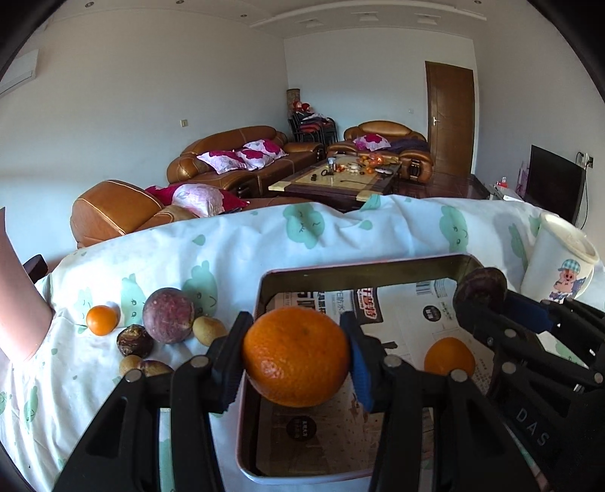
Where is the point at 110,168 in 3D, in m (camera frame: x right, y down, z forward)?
(-1.795, -0.880, 1.584)

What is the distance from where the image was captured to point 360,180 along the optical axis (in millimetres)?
1582

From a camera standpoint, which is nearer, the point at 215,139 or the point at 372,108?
the point at 215,139

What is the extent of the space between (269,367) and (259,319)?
2.3 cm

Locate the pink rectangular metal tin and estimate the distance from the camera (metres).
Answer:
(359, 266), 0.186 metres

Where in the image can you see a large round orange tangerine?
(296,355)

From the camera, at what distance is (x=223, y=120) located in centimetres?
267.3

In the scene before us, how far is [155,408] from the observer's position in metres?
0.060

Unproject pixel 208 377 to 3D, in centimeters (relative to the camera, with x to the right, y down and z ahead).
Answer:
(-3.1, 4.2, 7.1)

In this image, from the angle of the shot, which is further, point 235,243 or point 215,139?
point 215,139

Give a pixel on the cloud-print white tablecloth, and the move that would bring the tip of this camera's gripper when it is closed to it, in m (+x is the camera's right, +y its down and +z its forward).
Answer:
(234, 249), offset (-0.059, -0.044, 0.088)

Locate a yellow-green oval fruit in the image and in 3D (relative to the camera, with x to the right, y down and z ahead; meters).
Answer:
[209,330], at (-0.070, 0.058, 0.173)

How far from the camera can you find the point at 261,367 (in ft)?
0.262

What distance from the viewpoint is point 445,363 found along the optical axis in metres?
0.115

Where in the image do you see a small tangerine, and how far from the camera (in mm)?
(101,319), 182 mm

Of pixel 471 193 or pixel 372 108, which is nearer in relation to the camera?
pixel 471 193

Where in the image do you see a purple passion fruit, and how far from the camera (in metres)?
(168, 314), 0.167 metres

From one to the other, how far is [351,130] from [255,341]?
4.103 meters

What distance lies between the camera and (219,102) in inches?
98.71

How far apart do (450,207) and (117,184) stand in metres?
1.387

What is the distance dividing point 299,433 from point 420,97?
178.37 inches

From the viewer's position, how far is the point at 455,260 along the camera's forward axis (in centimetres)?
18.6

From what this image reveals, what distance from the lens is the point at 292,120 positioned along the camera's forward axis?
364.2 centimetres
